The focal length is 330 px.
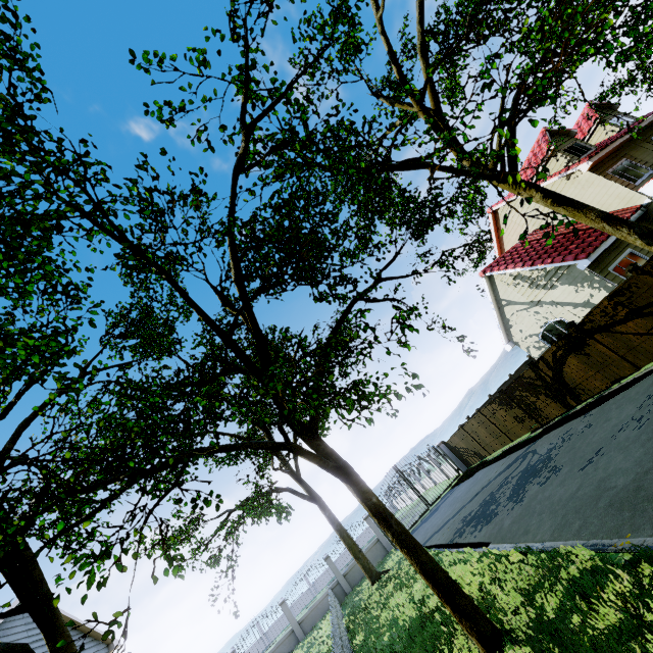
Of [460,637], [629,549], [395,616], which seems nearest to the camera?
[629,549]

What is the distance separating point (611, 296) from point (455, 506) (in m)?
11.9

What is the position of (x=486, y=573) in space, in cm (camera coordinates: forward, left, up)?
(762, -373, -578)

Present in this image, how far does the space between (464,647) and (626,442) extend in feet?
18.0

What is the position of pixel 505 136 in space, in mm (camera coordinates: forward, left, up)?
(5215, -2860, 3039)

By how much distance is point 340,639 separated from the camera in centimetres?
921

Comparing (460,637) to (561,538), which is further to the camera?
(561,538)

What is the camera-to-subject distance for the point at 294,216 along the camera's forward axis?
5.62 m

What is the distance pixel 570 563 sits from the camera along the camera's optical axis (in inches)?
205

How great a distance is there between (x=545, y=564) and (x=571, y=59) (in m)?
12.2

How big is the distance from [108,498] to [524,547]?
7837mm

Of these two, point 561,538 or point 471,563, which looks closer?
point 561,538

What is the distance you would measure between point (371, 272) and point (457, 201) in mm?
2751

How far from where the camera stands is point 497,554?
8008 mm

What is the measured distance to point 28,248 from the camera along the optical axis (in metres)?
5.43

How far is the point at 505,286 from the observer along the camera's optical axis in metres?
16.7

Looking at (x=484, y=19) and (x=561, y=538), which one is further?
(x=484, y=19)

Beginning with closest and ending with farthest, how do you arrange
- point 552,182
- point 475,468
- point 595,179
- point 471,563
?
point 471,563
point 595,179
point 552,182
point 475,468

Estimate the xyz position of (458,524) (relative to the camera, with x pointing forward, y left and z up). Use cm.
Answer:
(1302, -527, -791)

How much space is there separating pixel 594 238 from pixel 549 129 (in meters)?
7.58

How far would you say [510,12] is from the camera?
1145 cm

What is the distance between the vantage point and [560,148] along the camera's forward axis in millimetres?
16719

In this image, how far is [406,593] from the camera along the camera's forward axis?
11.1 metres
